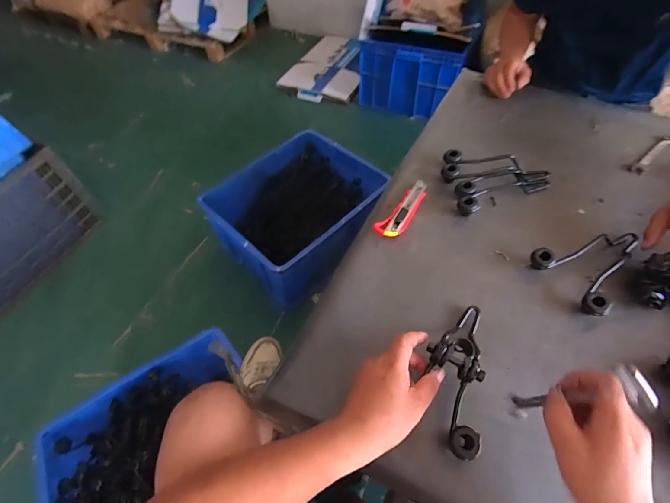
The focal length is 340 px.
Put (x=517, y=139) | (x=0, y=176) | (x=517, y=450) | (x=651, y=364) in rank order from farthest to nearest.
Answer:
1. (x=0, y=176)
2. (x=517, y=139)
3. (x=651, y=364)
4. (x=517, y=450)

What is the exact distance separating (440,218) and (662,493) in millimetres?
439

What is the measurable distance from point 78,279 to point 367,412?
157.2 centimetres

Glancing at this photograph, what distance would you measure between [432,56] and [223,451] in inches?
74.78

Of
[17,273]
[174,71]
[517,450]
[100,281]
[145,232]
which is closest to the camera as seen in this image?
[517,450]

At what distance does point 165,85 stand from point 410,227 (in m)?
2.153

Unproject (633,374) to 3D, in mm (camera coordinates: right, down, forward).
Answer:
(251, 103, 286)

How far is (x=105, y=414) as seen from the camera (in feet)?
2.875

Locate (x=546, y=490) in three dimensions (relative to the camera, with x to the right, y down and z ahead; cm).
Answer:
(22.9, 25.7, 36.7)

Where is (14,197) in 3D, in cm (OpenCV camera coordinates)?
(-108.7, -18.4, 115.3)

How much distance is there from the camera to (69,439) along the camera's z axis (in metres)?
0.817

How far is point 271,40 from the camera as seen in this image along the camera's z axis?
98.92 inches

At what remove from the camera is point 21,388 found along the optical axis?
4.234 feet

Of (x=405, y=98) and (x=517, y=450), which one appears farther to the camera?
(x=405, y=98)

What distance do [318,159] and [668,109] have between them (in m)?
1.467

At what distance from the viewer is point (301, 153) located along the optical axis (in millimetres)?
1482

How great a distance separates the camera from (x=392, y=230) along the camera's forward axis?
0.575 m

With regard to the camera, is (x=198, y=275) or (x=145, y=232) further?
(x=145, y=232)

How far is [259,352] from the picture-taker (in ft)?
2.941

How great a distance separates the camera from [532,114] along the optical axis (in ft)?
2.584

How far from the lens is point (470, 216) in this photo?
61.2 cm

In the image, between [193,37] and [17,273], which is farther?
[193,37]

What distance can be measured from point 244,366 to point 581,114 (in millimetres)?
1000
